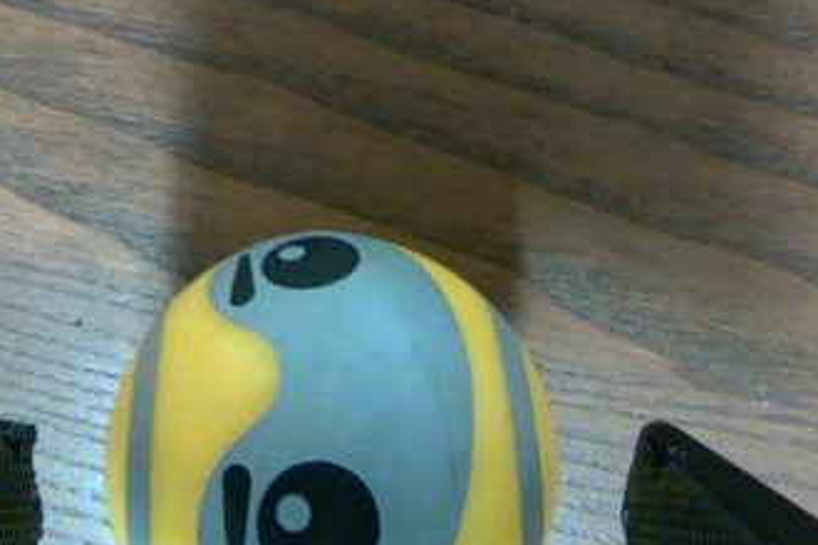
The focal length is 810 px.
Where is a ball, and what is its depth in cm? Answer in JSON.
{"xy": [330, 432], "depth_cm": 8.3}
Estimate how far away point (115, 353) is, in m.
0.14
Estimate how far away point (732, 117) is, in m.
0.13
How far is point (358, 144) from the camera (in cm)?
13.5
